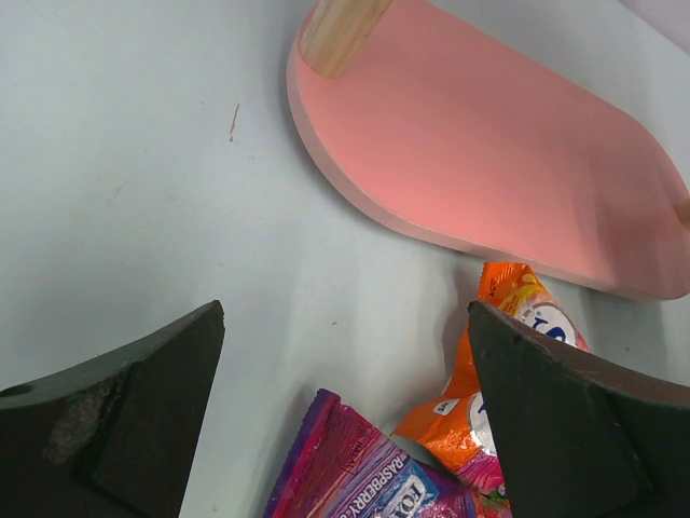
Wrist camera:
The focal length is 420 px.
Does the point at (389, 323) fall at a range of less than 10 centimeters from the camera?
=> no
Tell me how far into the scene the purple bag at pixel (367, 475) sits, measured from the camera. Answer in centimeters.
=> roughly 17.9 centimeters
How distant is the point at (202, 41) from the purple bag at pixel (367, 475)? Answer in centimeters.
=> roughly 24.1 centimeters
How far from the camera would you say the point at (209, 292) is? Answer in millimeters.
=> roughly 199 millimeters
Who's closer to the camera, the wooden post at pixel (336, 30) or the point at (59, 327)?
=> the point at (59, 327)
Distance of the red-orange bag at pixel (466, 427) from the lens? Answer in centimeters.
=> roughly 20.2 centimeters
